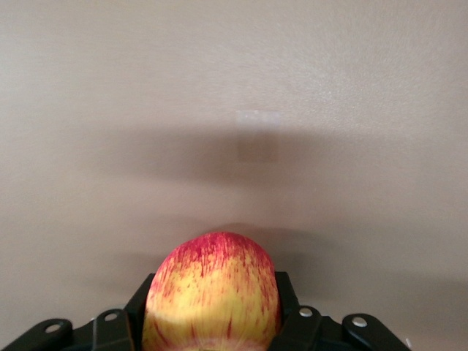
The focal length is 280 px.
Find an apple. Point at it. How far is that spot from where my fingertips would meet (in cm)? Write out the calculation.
Where the fingertips would meet: at (218, 285), depth ≈ 16.4 cm
Apple: at (213, 297), depth ≈ 11.6 cm
Forward = object depth − fingertip depth = 11.6 − 16.4 = -4.8 cm
Right of the fingertips ≈ 0.1 cm
Down from the fingertips ≈ -1.3 cm
Distance = √(forward² + right² + down²) = √((-4.8)² + 0.1² + (-1.3)²) = 5.0 cm
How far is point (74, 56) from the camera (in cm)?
16.0
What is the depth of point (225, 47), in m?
0.15
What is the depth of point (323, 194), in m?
0.17
